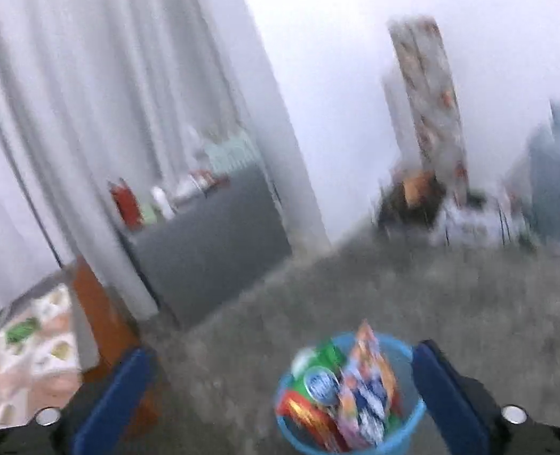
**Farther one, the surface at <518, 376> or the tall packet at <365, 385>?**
The surface at <518, 376>.

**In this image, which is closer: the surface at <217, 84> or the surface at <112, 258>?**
The surface at <112, 258>.

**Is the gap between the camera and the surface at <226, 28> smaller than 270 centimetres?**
Yes.

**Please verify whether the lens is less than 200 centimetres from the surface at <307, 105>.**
Yes.

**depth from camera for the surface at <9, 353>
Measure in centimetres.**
40.2 centimetres.

